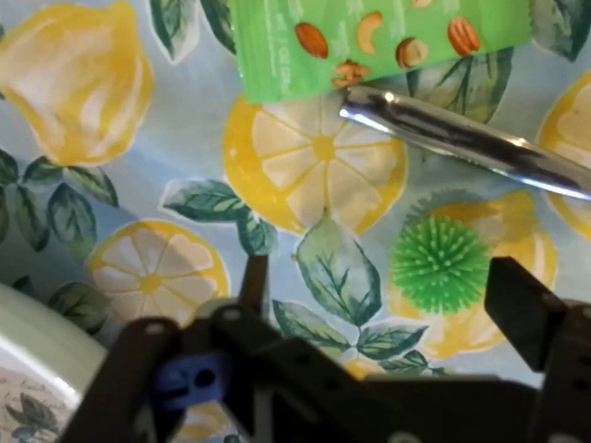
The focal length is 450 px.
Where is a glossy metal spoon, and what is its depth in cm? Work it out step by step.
Pixel: (444, 133)
Edges: (510, 178), (524, 140)
Apparent span = √((524 - 510)² + (178 - 140)²) = 40 px
True span ≈ 1.5 cm
Depth = focal length × true span / apparent span = 450 × 1.5 / 40 = 16.9 cm
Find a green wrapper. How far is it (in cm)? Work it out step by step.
Pixel: (316, 45)
Edges: (237, 51), (494, 51)
Apparent span = 494 - 237 = 257 px
True span ≈ 9.4 cm
Depth = focal length × true span / apparent span = 450 × 9.4 / 257 = 16.5 cm
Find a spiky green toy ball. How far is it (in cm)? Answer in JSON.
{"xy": [439, 257], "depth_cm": 19.9}
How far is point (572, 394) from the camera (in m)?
0.082
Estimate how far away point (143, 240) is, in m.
0.229
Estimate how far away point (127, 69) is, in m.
0.195
